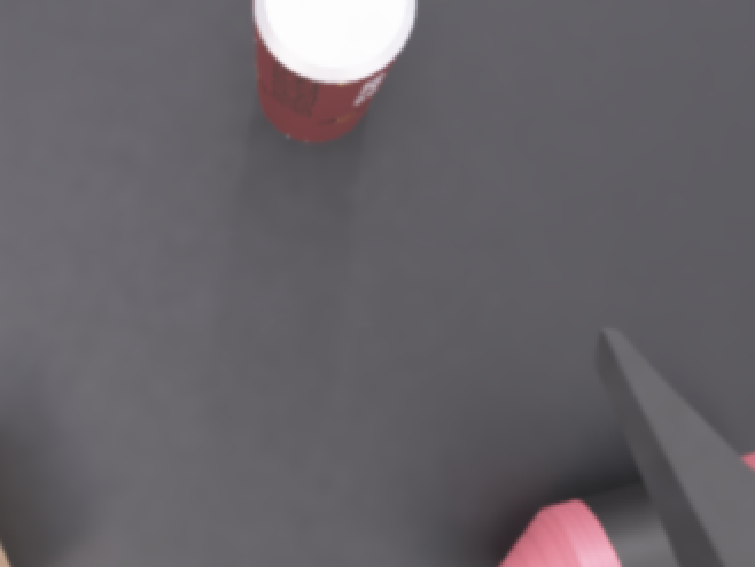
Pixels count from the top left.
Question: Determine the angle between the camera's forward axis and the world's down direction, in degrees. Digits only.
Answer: 7

